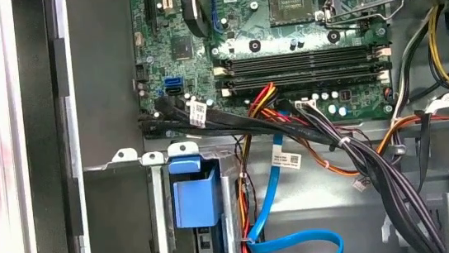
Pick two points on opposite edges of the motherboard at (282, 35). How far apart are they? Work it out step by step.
True size ≈ 24.4 cm
Endpoints: (133, 35), (388, 35)
Size in pixels = 388 - 133 = 255 px
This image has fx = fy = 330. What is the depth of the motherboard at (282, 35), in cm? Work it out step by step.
Distance = focal length * true size / size in pixels = 330 * 24.4 / 255 = 31.6 cm
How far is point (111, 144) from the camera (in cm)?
25.0
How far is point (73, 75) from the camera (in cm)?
17.9
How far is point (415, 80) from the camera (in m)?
0.307
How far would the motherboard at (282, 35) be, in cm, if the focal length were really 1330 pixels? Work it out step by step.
Distance = focal length * true size / size in pixels = 1330 * 24.4 / 255 = 127.3 cm
